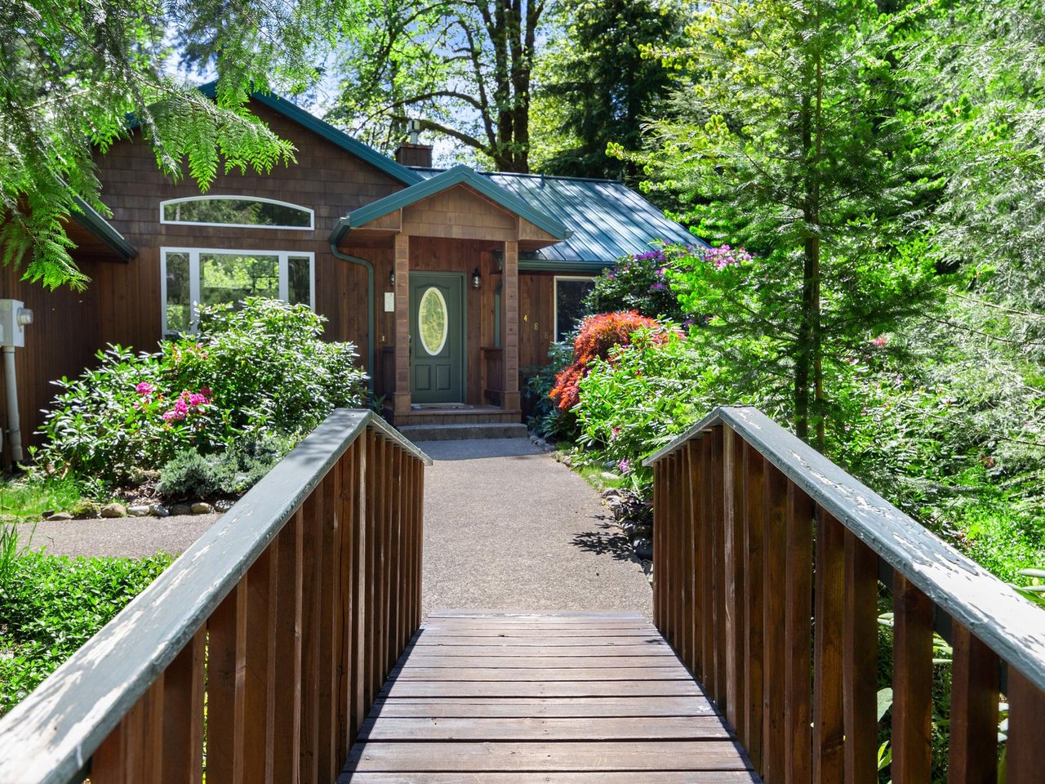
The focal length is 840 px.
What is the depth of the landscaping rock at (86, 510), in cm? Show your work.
Endpoints: (68, 512), (100, 510)
Real span ≈ 27.3 cm
Span in the image = sqrt((100 - 68)^2 + (512 - 510)^2) = 32 px
Depth = focal length * real span / span in the image = 840 * 27.3 / 32 = 716.6 cm
